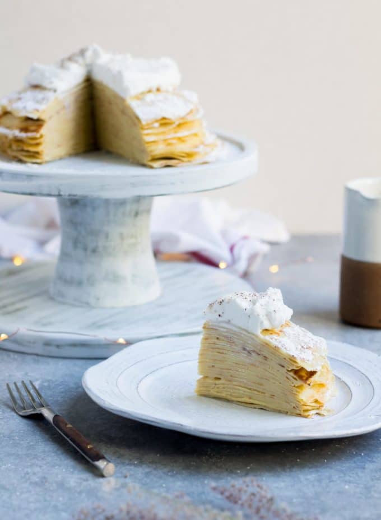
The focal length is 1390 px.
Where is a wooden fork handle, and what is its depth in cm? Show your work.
Location: (83, 445)
Opposite edges: (52, 416), (113, 474)
Span in pixels = sqrt((113 - 52)**2 + (474 - 416)**2) = 84 px
Real span ~ 5.9 cm
Distance from the camera = focal length * real span / span in pixels = 1390 * 5.9 / 84 = 97.6 cm
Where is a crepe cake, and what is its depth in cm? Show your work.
Location: (263, 357)
Opposite edges: (205, 317), (328, 400)
Span in pixels = sqrt((328 - 205)**2 + (400 - 317)**2) = 148 px
Real span ~ 10.8 cm
Distance from the camera = focal length * real span / span in pixels = 1390 * 10.8 / 148 = 101.4 cm
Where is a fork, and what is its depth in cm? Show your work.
Location: (59, 426)
Opposite edges: (7, 383), (113, 472)
Span in pixels = sqrt((113 - 7)**2 + (472 - 383)**2) = 138 px
Real span ~ 9.9 cm
Distance from the camera = focal length * real span / span in pixels = 1390 * 9.9 / 138 = 99.7 cm
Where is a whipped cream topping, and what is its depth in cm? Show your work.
Location: (107, 73)
Opposite edges: (29, 72), (180, 75)
Span in pixels = sqrt((180 - 29)**2 + (75 - 72)**2) = 151 px
Real span ~ 13.7 cm
Distance from the camera = focal length * real span / span in pixels = 1390 * 13.7 / 151 = 126.1 cm
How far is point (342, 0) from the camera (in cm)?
172.2
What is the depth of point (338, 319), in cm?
130.4
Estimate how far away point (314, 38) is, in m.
1.734
